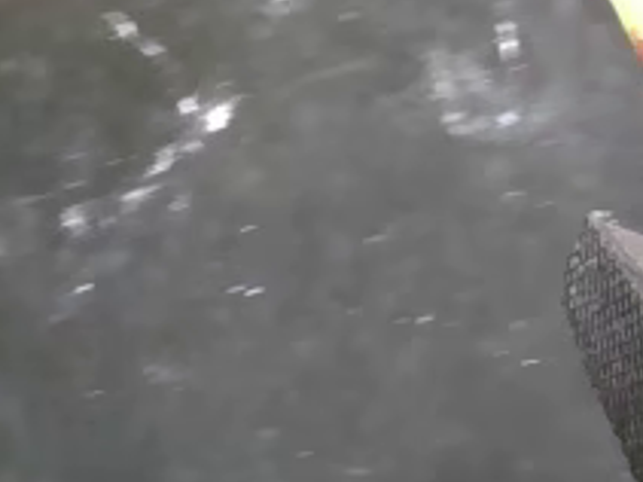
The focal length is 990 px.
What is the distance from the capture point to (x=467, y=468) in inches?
11.61

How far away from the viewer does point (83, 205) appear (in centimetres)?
25.9

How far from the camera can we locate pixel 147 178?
0.269m

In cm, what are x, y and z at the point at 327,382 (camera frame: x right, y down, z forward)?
(0.1, 4.0, 28.1)

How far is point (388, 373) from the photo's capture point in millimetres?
289

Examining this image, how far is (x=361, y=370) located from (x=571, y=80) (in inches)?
4.72

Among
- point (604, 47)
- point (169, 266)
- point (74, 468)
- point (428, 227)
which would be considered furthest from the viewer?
point (604, 47)

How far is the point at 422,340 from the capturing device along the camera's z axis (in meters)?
0.296

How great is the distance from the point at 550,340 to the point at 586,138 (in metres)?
0.066

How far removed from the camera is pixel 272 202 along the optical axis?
28.4 centimetres

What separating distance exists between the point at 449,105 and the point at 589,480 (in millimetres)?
120

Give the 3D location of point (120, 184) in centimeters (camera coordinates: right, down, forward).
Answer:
(-5.5, -1.5, 26.5)

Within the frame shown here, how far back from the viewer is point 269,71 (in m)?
0.290

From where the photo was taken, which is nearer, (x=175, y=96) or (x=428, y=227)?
(x=175, y=96)

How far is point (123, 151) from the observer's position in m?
0.267

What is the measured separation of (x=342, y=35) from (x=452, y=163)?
0.166 feet

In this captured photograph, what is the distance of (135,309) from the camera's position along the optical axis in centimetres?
26.1

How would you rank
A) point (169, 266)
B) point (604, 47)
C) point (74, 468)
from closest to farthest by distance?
point (74, 468) < point (169, 266) < point (604, 47)

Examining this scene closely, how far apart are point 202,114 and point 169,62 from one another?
0.057ft

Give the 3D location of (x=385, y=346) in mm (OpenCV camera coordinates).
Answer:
(17, 30, 291)

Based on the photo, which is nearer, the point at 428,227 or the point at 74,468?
the point at 74,468

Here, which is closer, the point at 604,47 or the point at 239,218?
the point at 239,218

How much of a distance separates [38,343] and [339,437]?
89 millimetres
